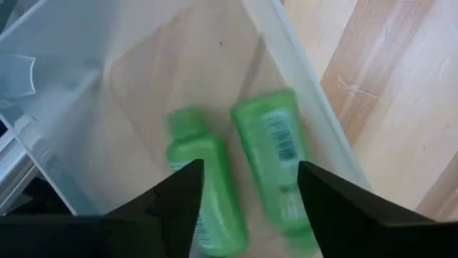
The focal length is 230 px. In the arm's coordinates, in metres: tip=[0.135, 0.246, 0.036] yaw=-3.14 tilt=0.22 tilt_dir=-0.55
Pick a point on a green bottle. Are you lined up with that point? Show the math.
Green bottle: at (266, 115)
Going straight down, the gripper lands at: (256, 149)
Offset right in the picture ≈ 0.005 m
Offset up in the picture ≈ 0.021 m
Picture right, in the arm's axes = (cos(yaw), sin(yaw)) = (cos(-3.14), sin(-3.14)) = (-1.000, -0.002)
Picture up, in the arm's axes = (-sin(yaw), cos(yaw)) = (0.002, -1.000)
Move = offset right * picture right + offset up * picture up = 0.005 * (-1.000, -0.002) + 0.021 * (0.002, -1.000) = (-0.005, -0.021) m
Target = tip + move = (0.135, 0.246) + (-0.005, -0.021) = (0.130, 0.225) m
Distance to move = sqrt((-0.005)^2 + (-0.021)^2) = 0.022 m
Lined up (within 0.02 m)? 0.022 >= 0.02, so no
